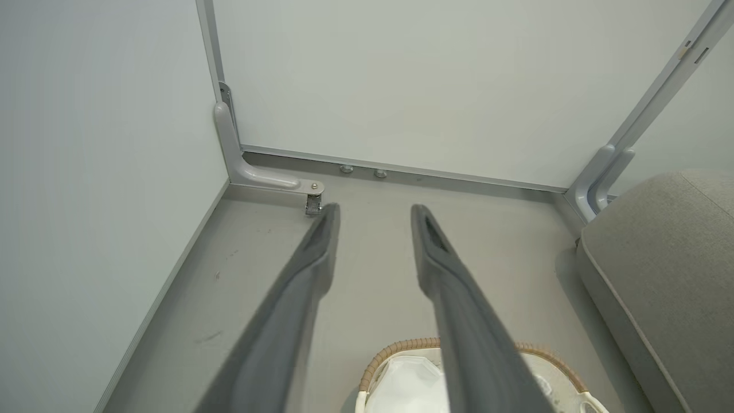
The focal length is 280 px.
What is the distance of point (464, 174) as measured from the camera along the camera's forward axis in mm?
783

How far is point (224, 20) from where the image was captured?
0.526 meters

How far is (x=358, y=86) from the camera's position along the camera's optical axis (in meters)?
0.616

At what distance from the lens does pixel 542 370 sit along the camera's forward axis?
376mm

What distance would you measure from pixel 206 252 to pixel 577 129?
0.910 metres

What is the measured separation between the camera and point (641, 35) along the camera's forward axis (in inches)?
21.21

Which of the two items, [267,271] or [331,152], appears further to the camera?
[331,152]

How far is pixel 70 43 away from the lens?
22.7 centimetres

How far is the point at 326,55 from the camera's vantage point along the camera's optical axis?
1.873ft

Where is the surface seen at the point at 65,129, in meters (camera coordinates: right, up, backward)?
(-0.274, 0.061, -0.236)

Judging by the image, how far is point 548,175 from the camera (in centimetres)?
78.7

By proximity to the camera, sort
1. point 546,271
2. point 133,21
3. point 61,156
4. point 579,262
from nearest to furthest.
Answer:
point 61,156
point 133,21
point 579,262
point 546,271

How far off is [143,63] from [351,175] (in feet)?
1.830

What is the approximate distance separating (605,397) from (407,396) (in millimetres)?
398

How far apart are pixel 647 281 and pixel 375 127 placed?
601mm

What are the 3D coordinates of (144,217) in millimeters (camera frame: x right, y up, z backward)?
(-297, -27, -360)

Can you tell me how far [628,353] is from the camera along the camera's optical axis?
484 millimetres

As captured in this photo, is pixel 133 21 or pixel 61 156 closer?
pixel 61 156

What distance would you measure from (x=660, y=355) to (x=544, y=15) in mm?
627

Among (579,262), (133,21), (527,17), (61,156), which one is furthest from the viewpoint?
(579,262)

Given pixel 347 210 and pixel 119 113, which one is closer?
pixel 119 113

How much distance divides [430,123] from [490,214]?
0.322m

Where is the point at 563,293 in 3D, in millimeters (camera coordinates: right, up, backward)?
(450, -223, -631)
